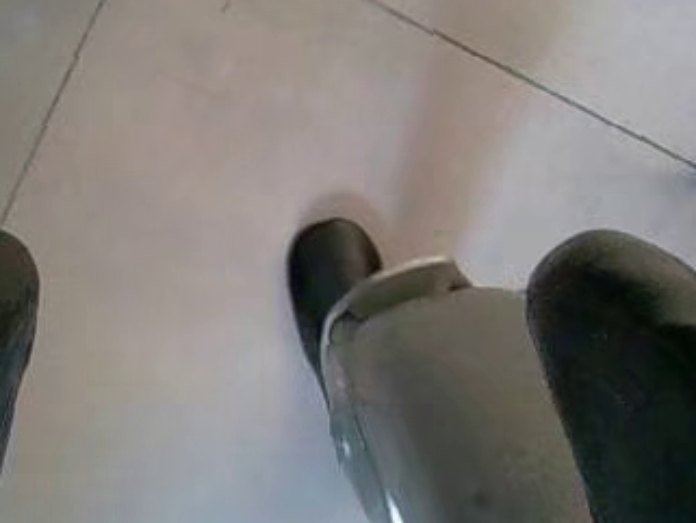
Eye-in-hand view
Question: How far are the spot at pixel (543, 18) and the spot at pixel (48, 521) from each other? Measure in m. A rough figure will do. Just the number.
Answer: 0.50

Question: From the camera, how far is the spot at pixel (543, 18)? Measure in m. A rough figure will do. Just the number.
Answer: 0.61

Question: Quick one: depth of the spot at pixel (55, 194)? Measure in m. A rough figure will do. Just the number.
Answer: 0.59

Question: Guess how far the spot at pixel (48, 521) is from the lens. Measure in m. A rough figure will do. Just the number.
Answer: 0.63

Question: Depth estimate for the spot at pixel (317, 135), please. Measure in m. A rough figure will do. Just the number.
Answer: 0.61

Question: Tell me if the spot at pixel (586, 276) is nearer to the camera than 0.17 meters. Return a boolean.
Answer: True

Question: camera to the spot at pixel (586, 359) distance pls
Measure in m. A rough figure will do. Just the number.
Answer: 0.10

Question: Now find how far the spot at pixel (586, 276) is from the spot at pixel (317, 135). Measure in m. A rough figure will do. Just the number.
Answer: 0.52

